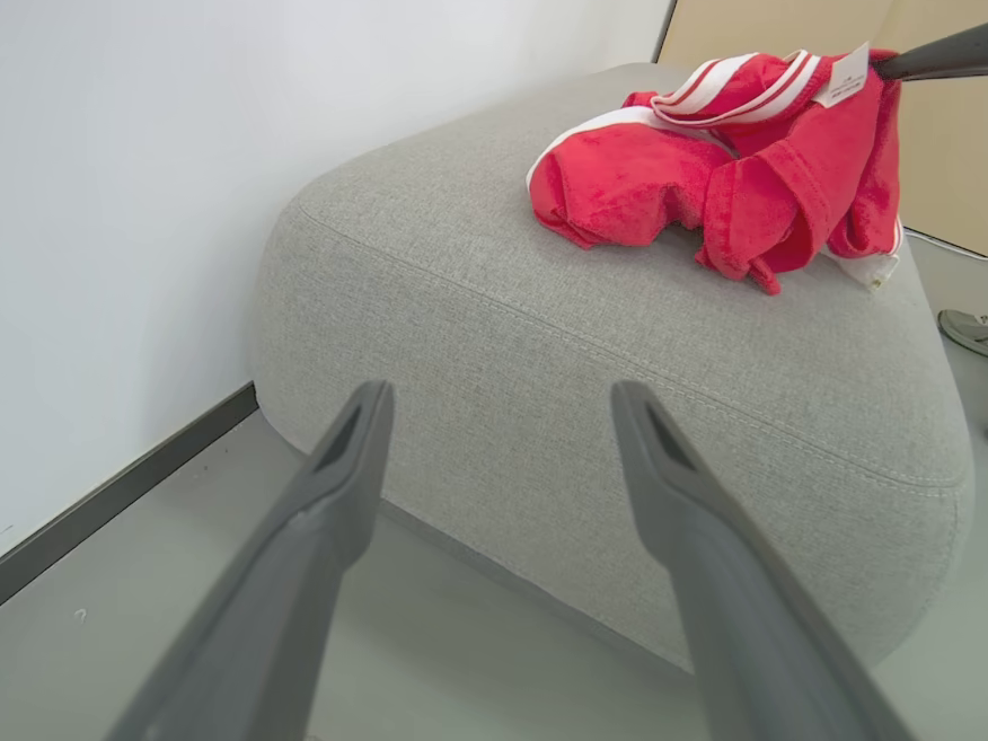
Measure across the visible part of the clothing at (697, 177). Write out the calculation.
Real size ≈ 23.4 cm
Edge pixels: (527, 188), (898, 165)
Size in pixels = sqrt((898 - 527)^2 + (188 - 165)^2) = 372 px
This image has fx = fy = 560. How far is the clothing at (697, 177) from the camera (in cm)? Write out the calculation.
Distance = focal length * real size / size in pixels = 560 * 23.4 / 372 = 35.2 cm
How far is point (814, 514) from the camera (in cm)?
30.2
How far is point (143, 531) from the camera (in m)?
0.498
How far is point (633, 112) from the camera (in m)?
0.381
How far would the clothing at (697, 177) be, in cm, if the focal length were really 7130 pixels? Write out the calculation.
Distance = focal length * real size / size in pixels = 7130 * 23.4 / 372 = 448.5 cm
